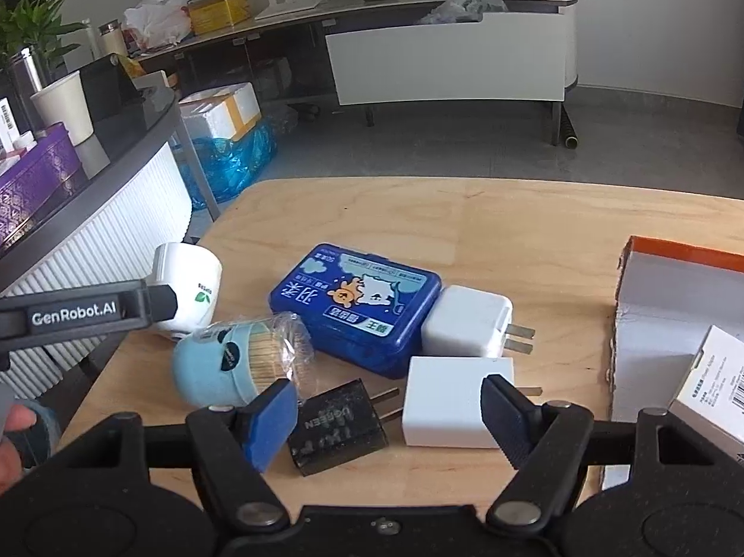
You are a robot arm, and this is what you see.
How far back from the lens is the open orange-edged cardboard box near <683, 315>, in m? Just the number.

0.215

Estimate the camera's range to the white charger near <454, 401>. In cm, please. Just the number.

18.4

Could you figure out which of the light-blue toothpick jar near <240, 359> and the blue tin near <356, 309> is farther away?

blue tin

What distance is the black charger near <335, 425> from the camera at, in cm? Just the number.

18.8

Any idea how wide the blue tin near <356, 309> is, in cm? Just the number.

6.1

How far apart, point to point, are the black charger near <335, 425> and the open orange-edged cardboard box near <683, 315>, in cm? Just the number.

20.1

